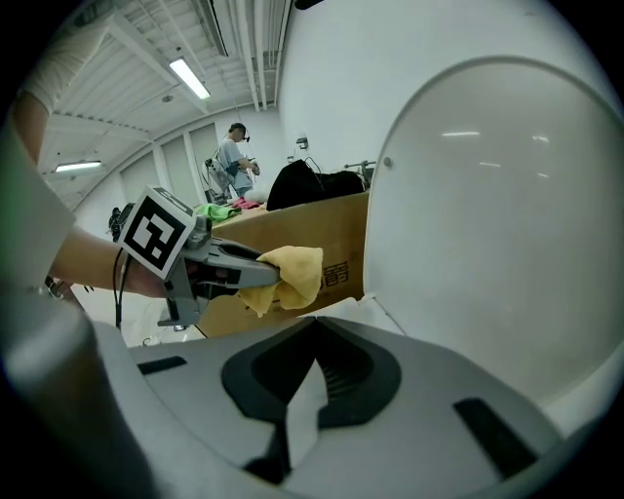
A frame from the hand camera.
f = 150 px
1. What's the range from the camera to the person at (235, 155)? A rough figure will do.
Approximately 1.39 m.
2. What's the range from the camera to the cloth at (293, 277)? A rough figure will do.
Approximately 0.19 m.
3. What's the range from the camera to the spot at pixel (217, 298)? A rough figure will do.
Approximately 0.38 m.
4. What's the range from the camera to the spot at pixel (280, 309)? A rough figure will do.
Approximately 0.45 m.
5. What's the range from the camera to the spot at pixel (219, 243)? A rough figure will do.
Approximately 0.19 m.
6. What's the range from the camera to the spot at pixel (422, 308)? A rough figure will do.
Approximately 0.18 m.
